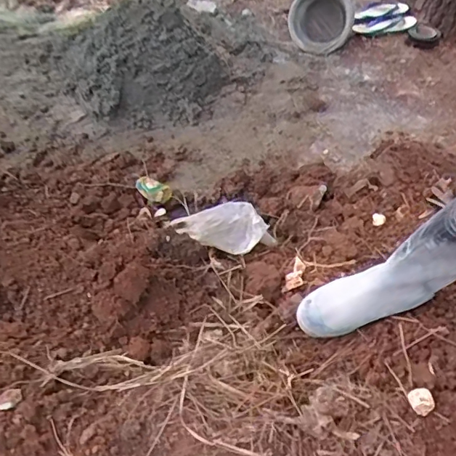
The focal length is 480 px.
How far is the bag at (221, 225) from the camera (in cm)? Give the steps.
Endpoints: (167, 225), (276, 243)
Real size ≈ 25.4 cm
Size in pixels = √((276 - 167)² + (243 - 225)²) = 110 px
Distance = focal length × real size / size in pixels = 480 × 25.4 / 110 = 110.8 cm
